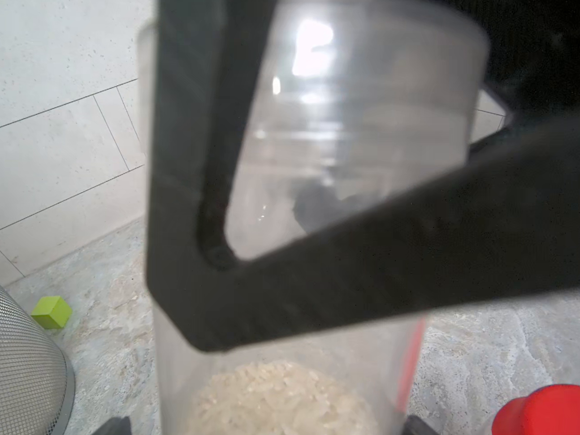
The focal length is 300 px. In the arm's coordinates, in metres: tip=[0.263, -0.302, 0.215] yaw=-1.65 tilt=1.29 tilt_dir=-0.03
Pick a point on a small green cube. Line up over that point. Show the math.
Small green cube: pixel (51, 312)
Where the gripper would land: below the image
Offset right in the image ≈ -0.308 m
Offset up in the image ≈ 0.204 m
Image right, in the arm's axes = (cos(yaw), sin(yaw)) = (cos(-1.65), sin(-1.65)) = (-0.079, -0.997)
Image up, in the arm's axes = (-sin(yaw), cos(yaw)) = (0.997, -0.079)
Move = offset right · image right + offset up · image up = -0.308 · (-0.079, -0.997) + 0.204 · (0.997, -0.079) = (0.228, 0.291) m
Goal = tip + move = (0.263, -0.302) + (0.228, 0.291) = (0.491, -0.011) m
Length of the move = √(0.228² + 0.291²) = 0.370 m
Lined up already (within 0.02 m)? 0.370 ≥ 0.02, so no
